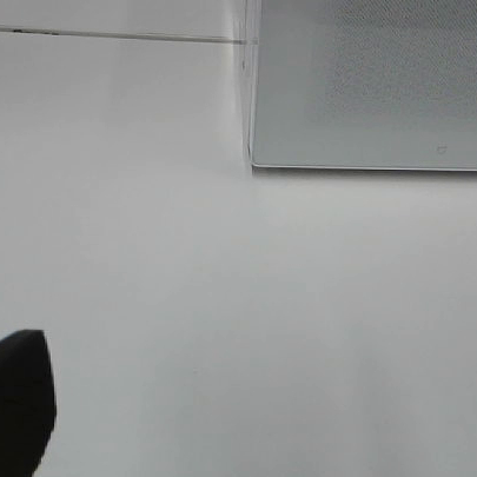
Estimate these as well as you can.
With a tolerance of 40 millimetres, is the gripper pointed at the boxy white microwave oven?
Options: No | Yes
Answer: No
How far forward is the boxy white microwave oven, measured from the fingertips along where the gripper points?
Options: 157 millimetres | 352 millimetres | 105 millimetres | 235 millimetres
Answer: 352 millimetres
